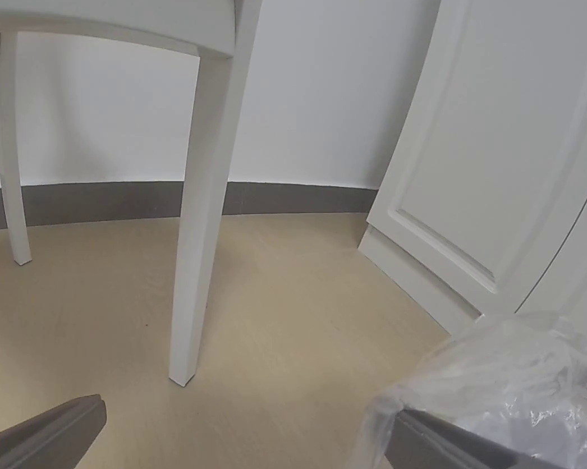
Give me the range from the camera to the spot at 255,109. [centimetres]
approx. 64.3 centimetres
Give me the range from the camera to the spot at 123,467. [centimetres]
approx. 20.1 centimetres
Give me the range from the camera to the spot at 445,134. [centimetres]
approx. 57.0 centimetres
Give me the range from the camera to the spot at 112,267. [centimetres]
approx. 44.7 centimetres
Give me the range from the camera to the spot at 283,328. [centimetres]
approx. 45.9 centimetres
